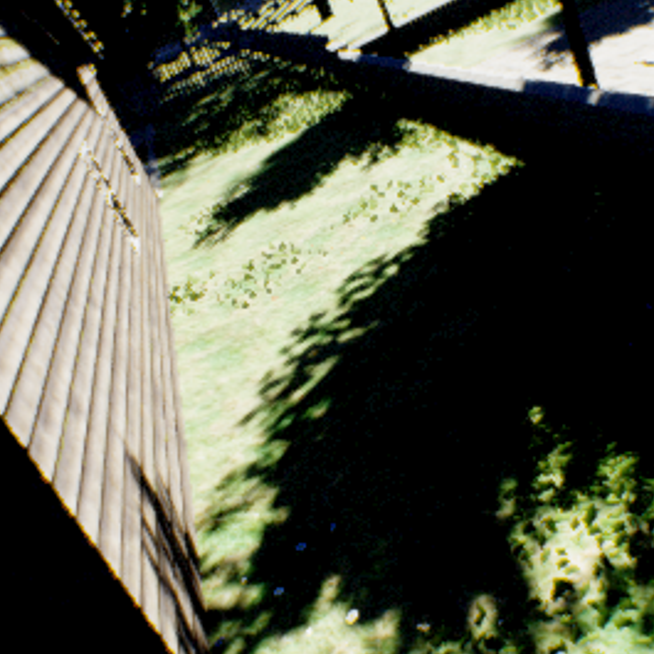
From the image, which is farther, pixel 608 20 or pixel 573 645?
pixel 608 20

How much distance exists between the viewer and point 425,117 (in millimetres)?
14722

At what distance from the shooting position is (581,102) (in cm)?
938

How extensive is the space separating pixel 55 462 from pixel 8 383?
0.50 meters

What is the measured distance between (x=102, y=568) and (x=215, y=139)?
62.8 ft

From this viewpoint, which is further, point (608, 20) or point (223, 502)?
point (608, 20)

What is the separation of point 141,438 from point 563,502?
324 cm

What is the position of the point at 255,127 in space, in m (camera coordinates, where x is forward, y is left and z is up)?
(21.43, 1.96, 5.47)

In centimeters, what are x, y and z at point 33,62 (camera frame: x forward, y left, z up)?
(1018, 382, 344)

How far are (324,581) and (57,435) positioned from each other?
6.91ft

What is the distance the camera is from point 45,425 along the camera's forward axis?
440cm

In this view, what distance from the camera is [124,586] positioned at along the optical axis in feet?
14.5

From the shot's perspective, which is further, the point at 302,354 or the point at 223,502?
the point at 302,354

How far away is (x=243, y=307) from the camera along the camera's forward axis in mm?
10358

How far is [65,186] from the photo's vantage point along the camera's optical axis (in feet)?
27.1

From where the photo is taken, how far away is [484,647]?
447 centimetres

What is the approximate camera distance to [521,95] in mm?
10872

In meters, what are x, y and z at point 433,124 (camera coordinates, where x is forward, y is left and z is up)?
(14.22, -1.91, 3.67)

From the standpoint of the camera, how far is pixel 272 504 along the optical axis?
6.44m

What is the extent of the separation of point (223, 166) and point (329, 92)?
4.44m

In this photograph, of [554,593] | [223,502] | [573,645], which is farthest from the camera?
[223,502]

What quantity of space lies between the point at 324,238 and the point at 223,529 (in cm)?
587

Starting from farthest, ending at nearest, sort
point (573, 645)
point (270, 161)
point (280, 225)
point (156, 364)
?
point (270, 161) > point (280, 225) > point (156, 364) > point (573, 645)
